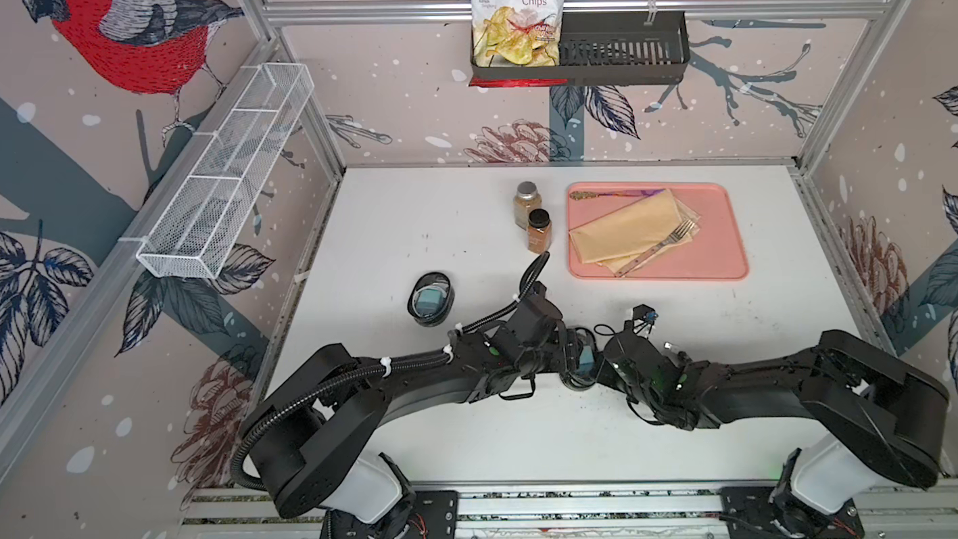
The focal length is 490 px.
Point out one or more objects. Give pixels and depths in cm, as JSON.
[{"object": "teal charger plug", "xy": [428, 301], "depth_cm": 95.7}, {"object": "clear pouch black zipper", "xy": [430, 298], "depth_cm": 96.2}, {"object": "pink tray", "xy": [617, 230], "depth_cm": 109.2}, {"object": "yellow folded napkin", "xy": [619, 230], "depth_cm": 109.2}, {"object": "pink handled spoon", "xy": [583, 195], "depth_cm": 116.2}, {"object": "pink handled fork", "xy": [683, 230], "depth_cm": 107.6}]
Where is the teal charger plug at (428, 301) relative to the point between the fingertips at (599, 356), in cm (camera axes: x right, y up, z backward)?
-32.7, 9.0, -4.9
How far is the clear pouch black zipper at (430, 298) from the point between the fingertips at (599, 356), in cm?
34.2
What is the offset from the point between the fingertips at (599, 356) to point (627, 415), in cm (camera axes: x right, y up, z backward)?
4.2, -8.4, 6.1
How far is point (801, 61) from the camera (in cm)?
106.1
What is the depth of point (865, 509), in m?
0.762
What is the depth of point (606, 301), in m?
0.981
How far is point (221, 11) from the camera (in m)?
0.860
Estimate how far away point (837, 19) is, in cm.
97.0
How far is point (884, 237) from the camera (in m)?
0.985
